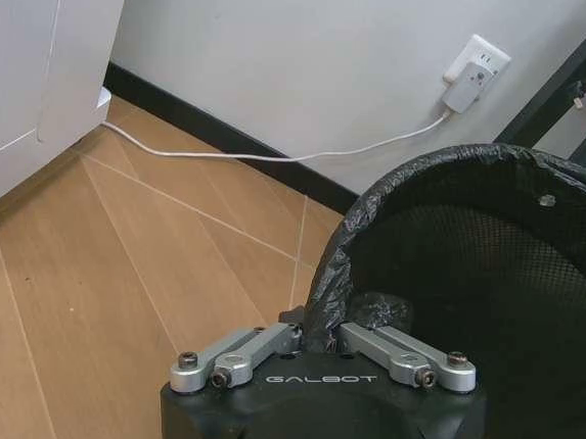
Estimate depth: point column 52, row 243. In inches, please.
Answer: 19.4 in.
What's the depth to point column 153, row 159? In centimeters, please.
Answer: 72.9 cm.
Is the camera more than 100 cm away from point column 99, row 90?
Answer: No.
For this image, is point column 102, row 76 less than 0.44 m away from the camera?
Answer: No.
